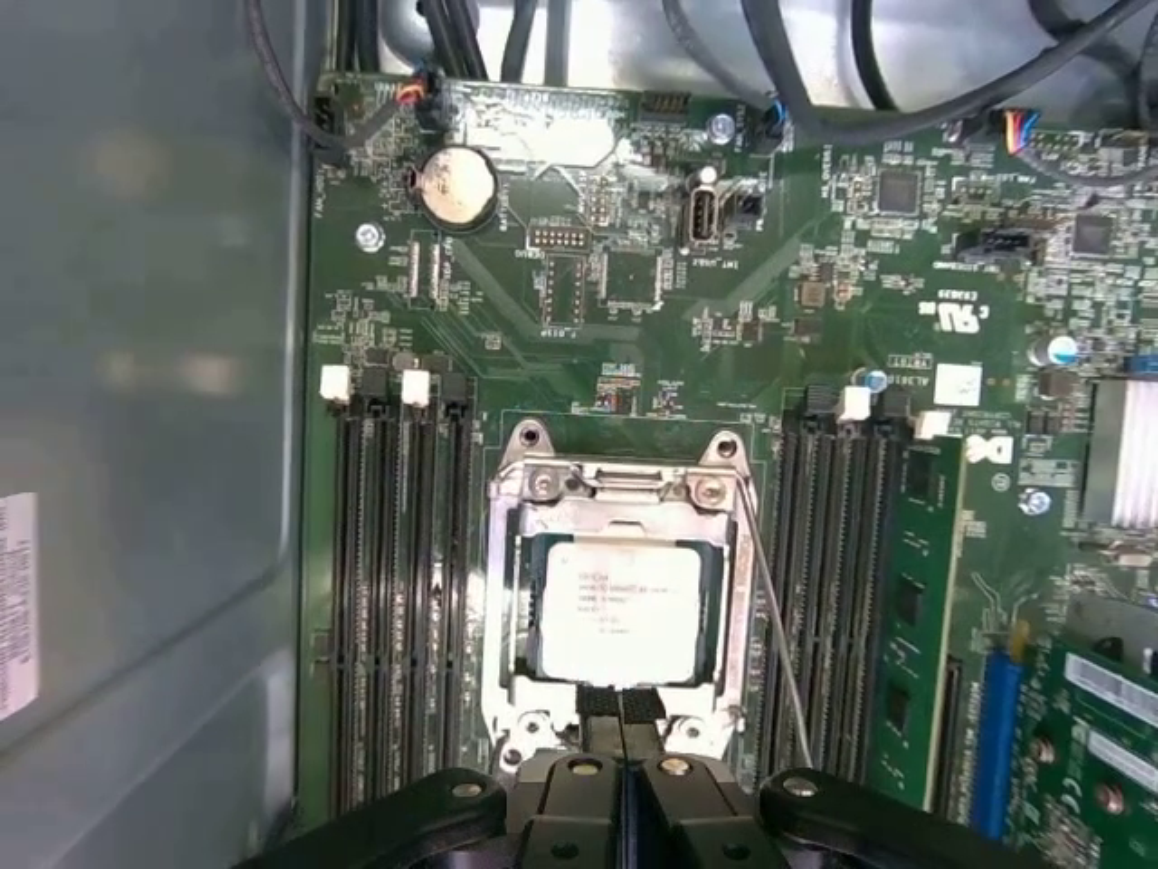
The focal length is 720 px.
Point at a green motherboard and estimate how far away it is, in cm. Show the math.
Position in the image: (608, 288)
Endpoints: (306, 452), (1084, 462)
Size in the image = √((1084 − 306)² + (462 − 452)²) = 778 px
Actual size ≈ 22.7 cm
Depth = focal length × actual size ÷ size in the image = 720 × 22.7 ÷ 778 = 21.0 cm
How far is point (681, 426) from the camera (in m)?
0.20
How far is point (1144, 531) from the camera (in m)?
0.21
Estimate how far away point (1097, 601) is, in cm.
18.1
